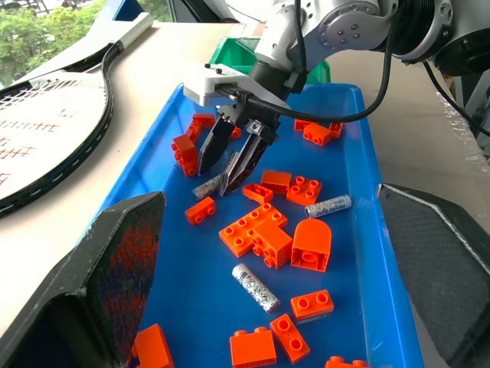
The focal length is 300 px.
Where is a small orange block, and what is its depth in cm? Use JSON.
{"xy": [293, 343], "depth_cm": 20.9}
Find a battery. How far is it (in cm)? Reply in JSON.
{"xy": [254, 287], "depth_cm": 23.8}
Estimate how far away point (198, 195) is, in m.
0.31
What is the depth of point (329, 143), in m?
0.36
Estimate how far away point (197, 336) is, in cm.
22.4
